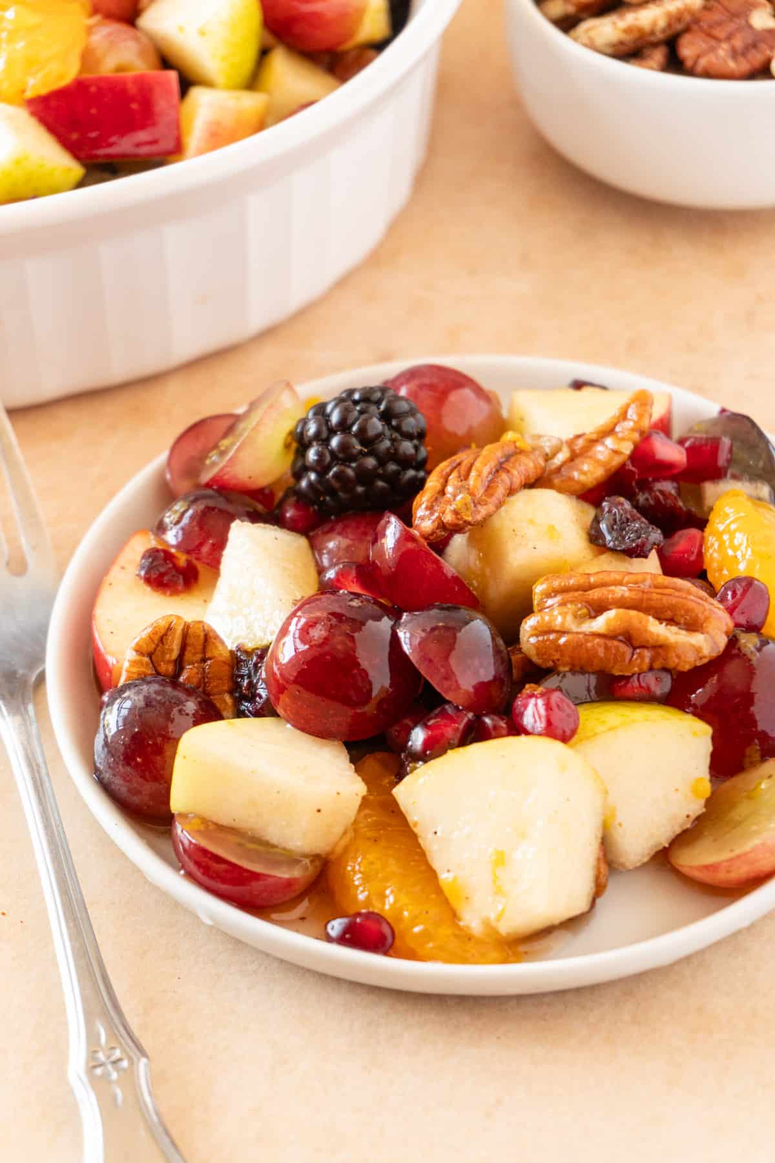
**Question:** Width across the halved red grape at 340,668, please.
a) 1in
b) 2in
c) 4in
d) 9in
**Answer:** a

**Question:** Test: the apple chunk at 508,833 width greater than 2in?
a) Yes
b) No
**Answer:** b

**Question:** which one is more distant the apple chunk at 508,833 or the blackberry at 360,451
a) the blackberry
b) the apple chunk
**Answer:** a

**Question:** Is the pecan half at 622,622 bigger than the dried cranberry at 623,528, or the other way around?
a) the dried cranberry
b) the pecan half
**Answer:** b

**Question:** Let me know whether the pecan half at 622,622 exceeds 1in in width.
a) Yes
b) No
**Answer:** b

